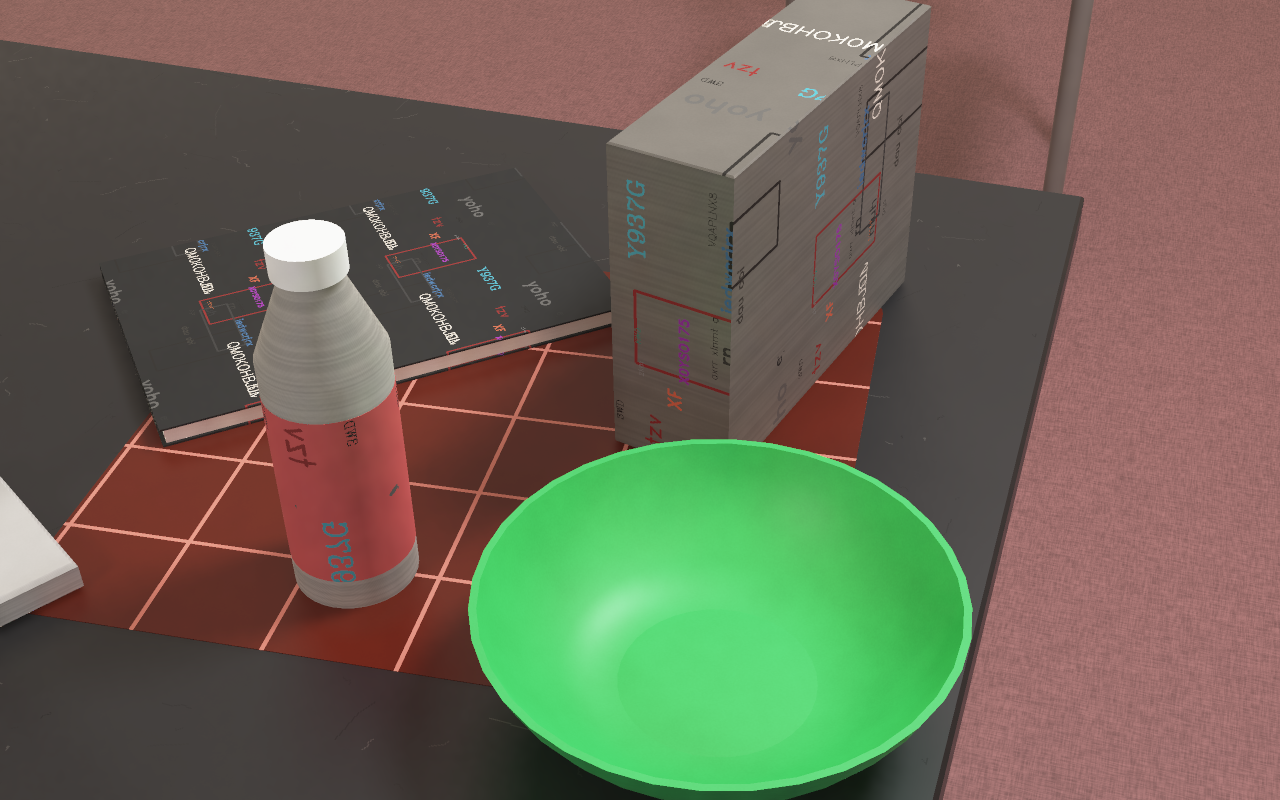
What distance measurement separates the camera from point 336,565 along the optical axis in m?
0.65

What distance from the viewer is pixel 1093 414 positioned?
6.710ft

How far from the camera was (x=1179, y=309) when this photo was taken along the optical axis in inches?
88.02

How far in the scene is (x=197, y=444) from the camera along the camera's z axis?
753mm

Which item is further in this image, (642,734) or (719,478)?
(719,478)

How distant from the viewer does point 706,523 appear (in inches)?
26.36

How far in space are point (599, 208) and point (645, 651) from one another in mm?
361

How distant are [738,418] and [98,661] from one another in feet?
0.94

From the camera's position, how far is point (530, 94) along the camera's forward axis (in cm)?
281.3

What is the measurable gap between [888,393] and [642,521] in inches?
6.81

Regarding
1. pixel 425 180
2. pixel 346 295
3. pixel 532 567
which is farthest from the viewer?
pixel 425 180

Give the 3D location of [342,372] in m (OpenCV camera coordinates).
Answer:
(-0.111, -0.010, 0.597)

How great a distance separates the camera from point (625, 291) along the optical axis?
0.70 m

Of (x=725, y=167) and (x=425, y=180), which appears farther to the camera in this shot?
(x=425, y=180)

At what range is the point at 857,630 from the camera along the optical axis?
0.63 meters

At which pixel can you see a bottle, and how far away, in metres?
(333, 423), 0.606 metres

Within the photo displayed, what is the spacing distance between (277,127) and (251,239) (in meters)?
0.16

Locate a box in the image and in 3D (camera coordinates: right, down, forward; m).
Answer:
(762,219), at (0.051, -0.075, 0.668)

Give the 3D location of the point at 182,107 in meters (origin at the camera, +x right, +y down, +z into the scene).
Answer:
(-0.298, -0.191, 1.040)
